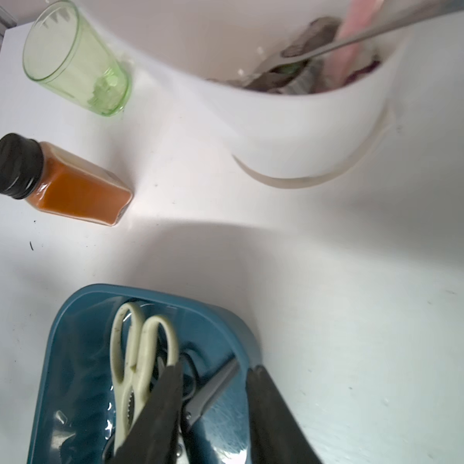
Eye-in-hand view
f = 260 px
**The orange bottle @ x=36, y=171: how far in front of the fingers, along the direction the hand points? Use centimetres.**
11.6cm.

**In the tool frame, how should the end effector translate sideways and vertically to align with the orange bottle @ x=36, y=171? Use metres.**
0.122m to the left, 0.041m up.

